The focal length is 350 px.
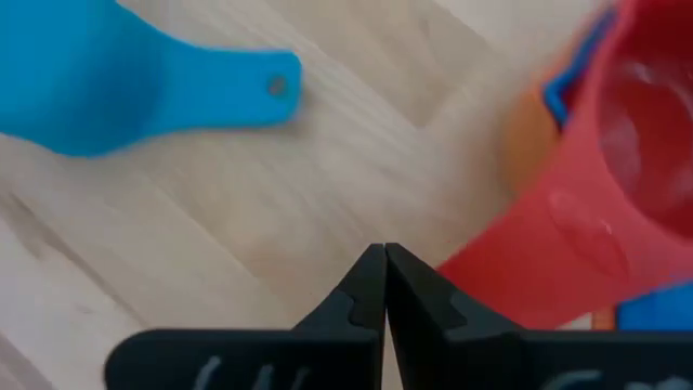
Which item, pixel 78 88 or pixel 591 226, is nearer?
pixel 591 226

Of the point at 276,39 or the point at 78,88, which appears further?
the point at 276,39

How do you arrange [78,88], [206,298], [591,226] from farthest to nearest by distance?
1. [206,298]
2. [78,88]
3. [591,226]

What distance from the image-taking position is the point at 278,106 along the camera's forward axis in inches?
5.54

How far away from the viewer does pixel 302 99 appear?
15.3 cm

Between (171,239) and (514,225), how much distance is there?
0.445 ft

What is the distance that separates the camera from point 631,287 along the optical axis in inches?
3.69

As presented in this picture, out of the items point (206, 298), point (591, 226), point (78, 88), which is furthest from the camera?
point (206, 298)

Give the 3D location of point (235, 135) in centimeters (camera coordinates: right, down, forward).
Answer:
(-4.9, -2.7, 15.3)

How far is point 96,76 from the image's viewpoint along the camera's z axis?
0.124 metres

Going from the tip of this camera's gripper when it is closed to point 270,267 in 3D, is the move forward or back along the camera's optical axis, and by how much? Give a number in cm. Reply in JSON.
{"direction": "forward", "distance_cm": 4.1}

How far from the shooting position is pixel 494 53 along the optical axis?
0.496 feet

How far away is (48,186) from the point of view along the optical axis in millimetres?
155

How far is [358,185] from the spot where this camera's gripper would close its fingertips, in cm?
4.8

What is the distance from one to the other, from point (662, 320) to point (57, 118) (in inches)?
9.42

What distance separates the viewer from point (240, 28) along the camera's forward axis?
15.6 centimetres

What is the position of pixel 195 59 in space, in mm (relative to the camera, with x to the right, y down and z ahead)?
(-67, -60, 152)

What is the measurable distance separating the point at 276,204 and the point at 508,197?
9.9 cm

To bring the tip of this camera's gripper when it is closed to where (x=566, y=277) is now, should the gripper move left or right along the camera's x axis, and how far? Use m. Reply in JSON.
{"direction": "right", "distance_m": 0.051}

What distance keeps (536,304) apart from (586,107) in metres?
0.056

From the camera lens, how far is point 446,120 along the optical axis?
0.494ft

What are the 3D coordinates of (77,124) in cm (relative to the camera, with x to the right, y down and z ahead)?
(-10.0, -2.7, 12.8)

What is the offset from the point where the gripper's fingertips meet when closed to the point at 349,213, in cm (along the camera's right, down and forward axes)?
(-1.0, -1.1, 4.1)

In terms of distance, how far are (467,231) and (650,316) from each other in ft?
0.252

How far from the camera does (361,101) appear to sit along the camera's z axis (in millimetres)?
152

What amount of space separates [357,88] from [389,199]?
0.050 meters

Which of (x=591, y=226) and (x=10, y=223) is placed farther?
(x=10, y=223)
